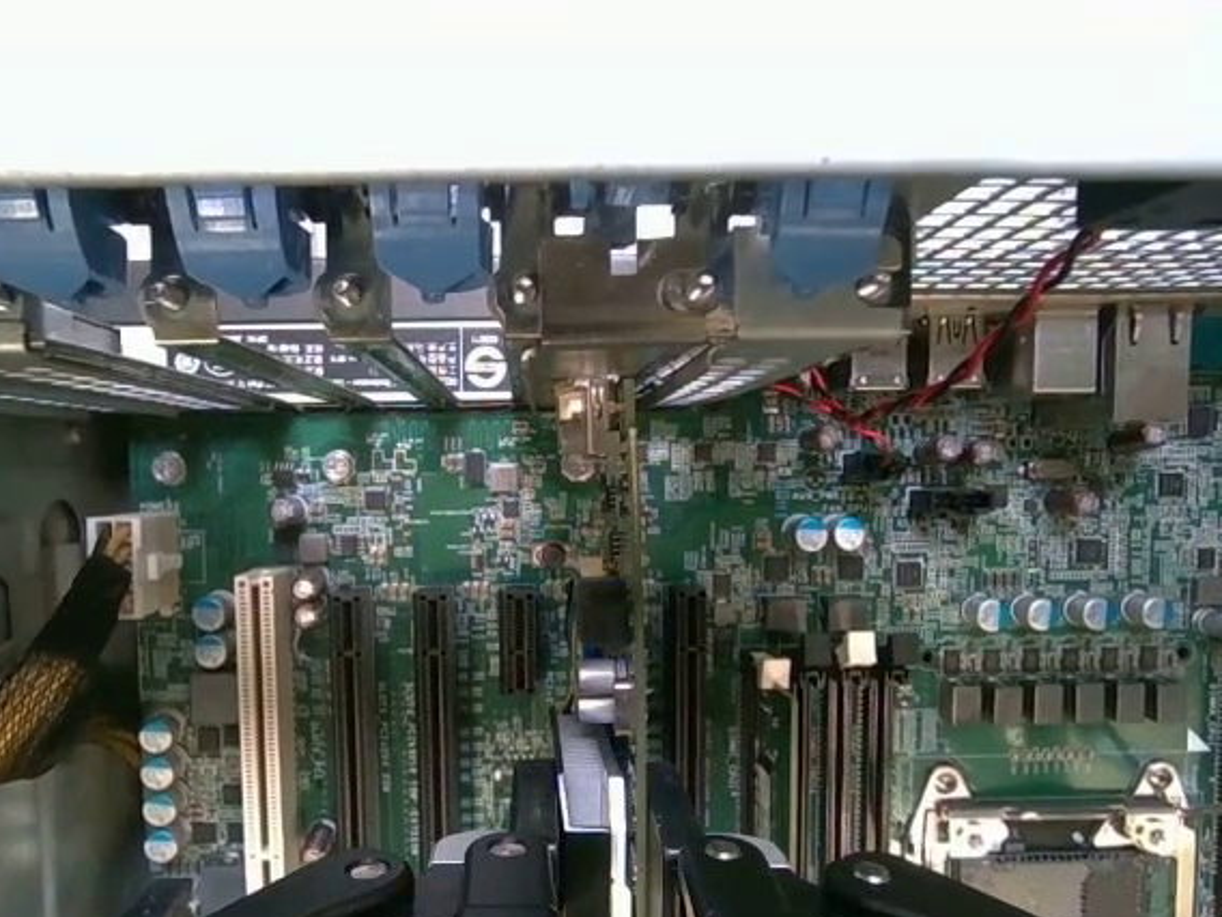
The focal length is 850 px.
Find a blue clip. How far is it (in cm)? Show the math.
Pixel: (414, 227)
Opposite edges: (372, 245), (486, 237)
Apparent span = sqrt((486 - 372)^2 + (245 - 237)^2) = 114 px
Physical span ≈ 1.2 cm
Depth = focal length * physical span / apparent span = 850 * 1.2 / 114 = 8.9 cm
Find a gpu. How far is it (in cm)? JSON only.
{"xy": [592, 797], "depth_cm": 13.0}
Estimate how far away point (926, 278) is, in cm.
16.1
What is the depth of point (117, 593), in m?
0.163
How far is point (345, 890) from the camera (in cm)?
9.6
